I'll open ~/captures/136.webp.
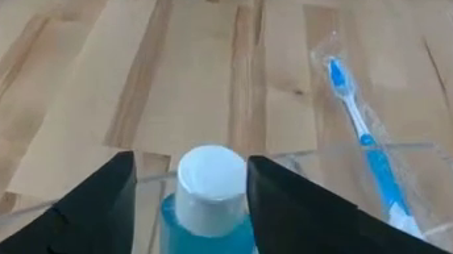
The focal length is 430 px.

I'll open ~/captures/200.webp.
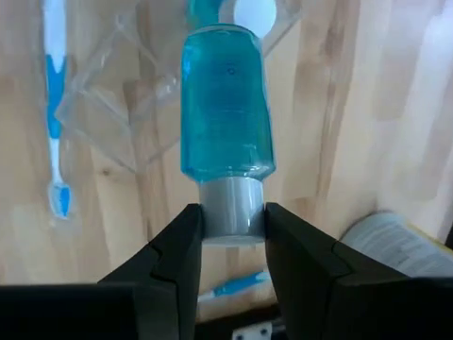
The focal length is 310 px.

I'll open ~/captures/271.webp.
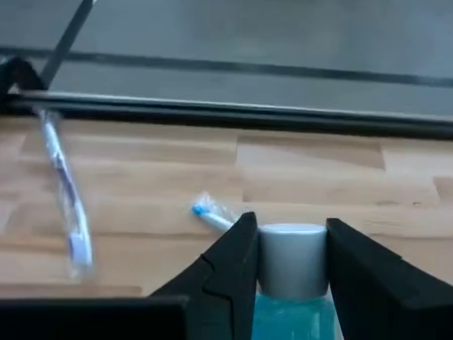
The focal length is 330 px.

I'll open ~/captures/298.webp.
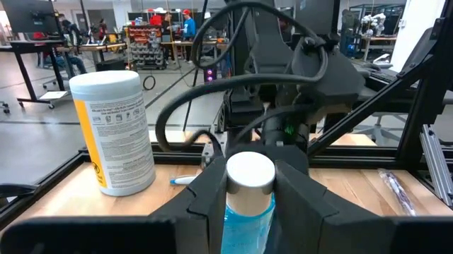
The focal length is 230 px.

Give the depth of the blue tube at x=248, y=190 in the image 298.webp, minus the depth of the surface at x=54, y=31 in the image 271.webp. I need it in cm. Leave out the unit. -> -178.9
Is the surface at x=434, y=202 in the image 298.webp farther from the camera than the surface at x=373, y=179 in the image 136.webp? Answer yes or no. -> yes
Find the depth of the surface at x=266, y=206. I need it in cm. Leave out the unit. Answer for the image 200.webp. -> 10.4
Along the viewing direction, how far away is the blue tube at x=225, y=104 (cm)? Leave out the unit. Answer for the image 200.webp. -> 11.0
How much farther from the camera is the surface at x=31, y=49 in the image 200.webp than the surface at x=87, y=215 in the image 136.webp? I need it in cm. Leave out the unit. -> 12.7
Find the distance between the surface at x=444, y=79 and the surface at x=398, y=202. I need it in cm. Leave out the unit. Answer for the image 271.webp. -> 189.5
